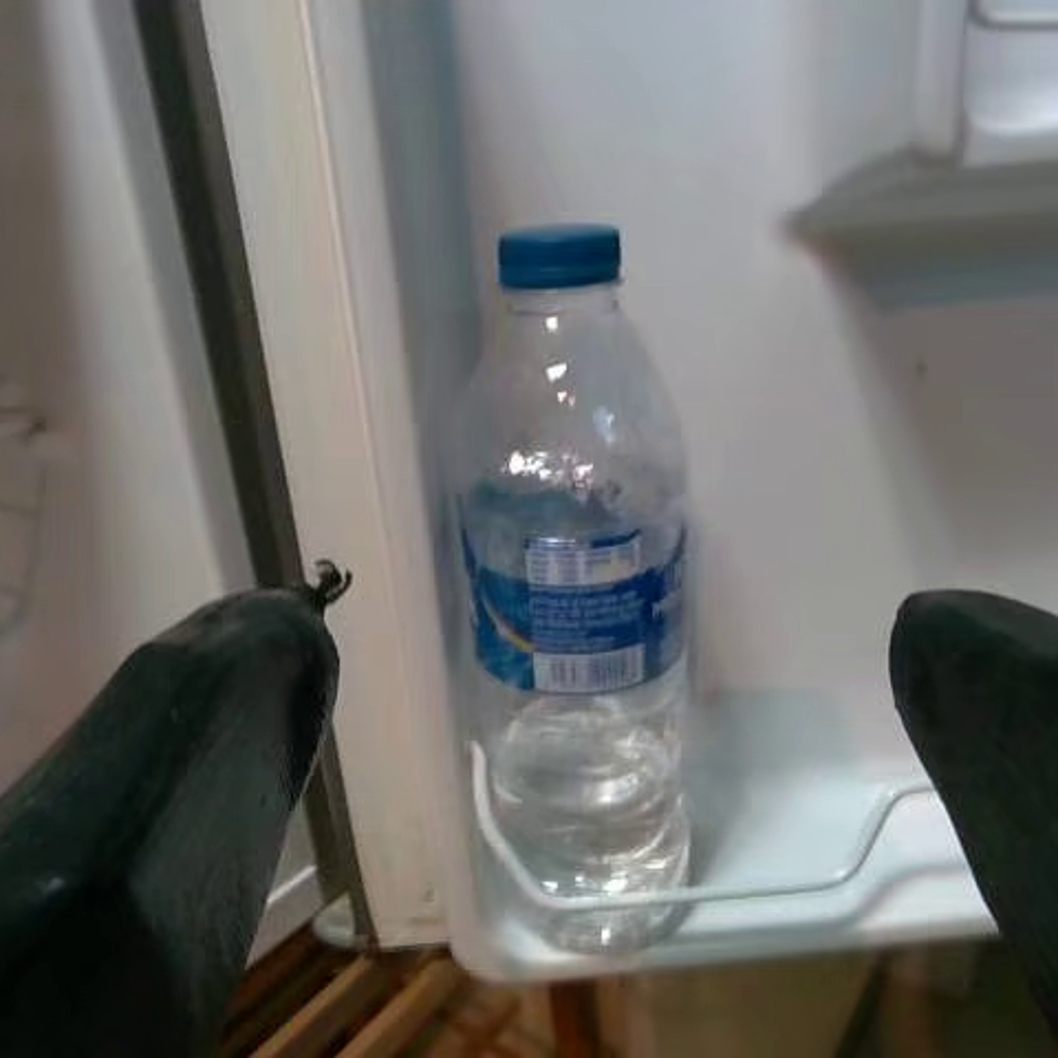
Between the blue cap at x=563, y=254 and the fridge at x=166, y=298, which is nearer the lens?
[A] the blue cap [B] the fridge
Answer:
A
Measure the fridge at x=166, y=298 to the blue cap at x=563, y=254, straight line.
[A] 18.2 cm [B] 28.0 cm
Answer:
A
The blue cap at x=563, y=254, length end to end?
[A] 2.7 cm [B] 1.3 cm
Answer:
A
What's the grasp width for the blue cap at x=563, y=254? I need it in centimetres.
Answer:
1.4 cm
